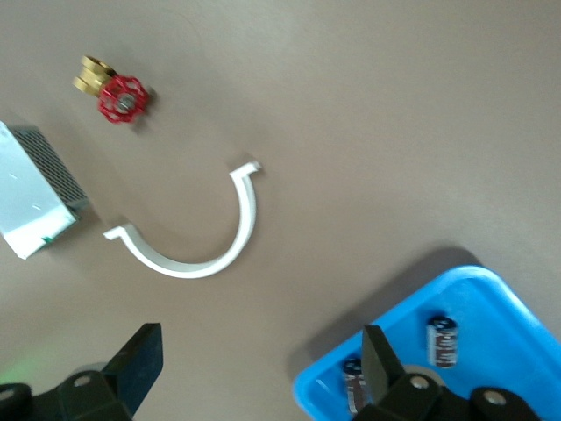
Operator: Could you estimate how far the white curved clip near (209, 268) is from the camera? [mm]
Robot: 379 millimeters
Operator: Distance, the red valve near (118, 93) to point (38, 152)? [mm]
Robot: 139 millimeters
Operator: Is the grey metal box near (34, 205) at a shallower depth than the red valve near (118, 93)? Yes or no?
Robot: No
Operator: Which of point (381, 48) and point (38, 152) is the camera farther from?
Robot: Point (38, 152)
Operator: How far into the scene is point (0, 303), counting from the camera? [mm]
Robot: 473 millimeters
Operator: Depth reading at point (467, 181)? [mm]
Robot: 337 millimeters
